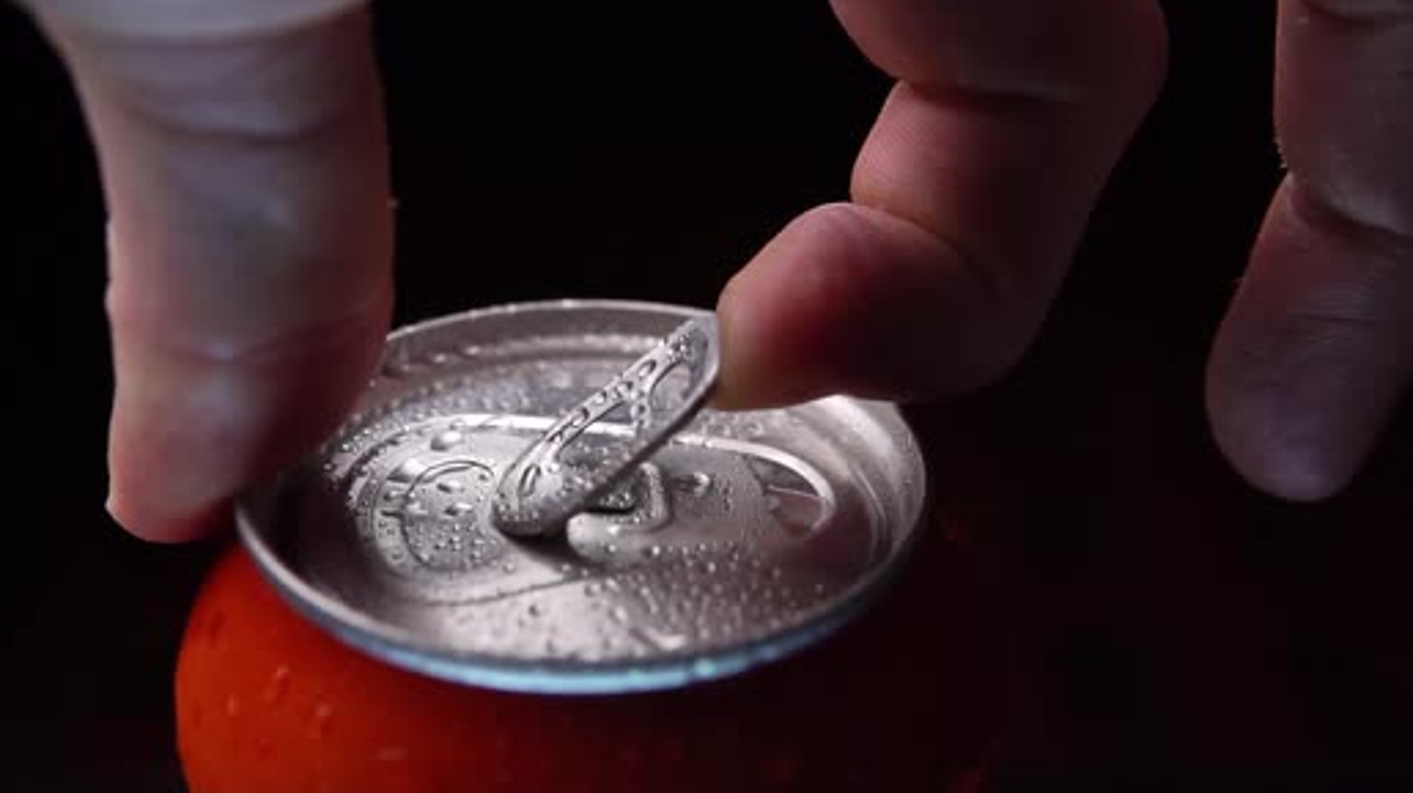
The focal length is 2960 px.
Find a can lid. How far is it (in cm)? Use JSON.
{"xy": [610, 539], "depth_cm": 23.9}
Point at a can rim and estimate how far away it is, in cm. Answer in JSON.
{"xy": [574, 673], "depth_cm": 21.8}
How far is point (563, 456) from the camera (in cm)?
24.7
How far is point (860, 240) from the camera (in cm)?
23.1
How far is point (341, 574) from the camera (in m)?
0.24
